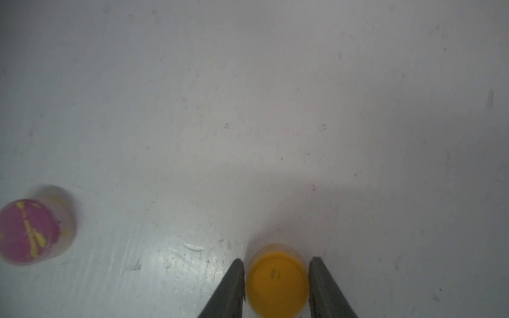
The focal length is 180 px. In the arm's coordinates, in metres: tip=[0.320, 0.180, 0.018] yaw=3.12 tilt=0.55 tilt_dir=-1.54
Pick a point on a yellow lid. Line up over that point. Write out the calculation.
Yellow lid: at (276, 283)
Where the gripper would land: (277, 268)
Offset right in the picture ≈ -0.001 m
Offset up in the picture ≈ -0.003 m
Picture right, in the arm's axes = (cos(yaw), sin(yaw)) = (cos(3.12), sin(3.12)) = (-1.000, 0.022)
Picture up, in the arm's axes = (-sin(yaw), cos(yaw)) = (-0.022, -1.000)
Move = offset right · picture right + offset up · picture up = -0.001 · (-1.000, 0.022) + (-0.003) · (-0.022, -1.000) = (0.001, 0.003) m
Goal = tip + move = (0.320, 0.180) + (0.001, 0.003) = (0.321, 0.183) m
Distance to move = √(0.001² + 0.003²) = 0.003 m
Lined up before moving (within 0.02 m)? 0.003 < 0.02, so yes
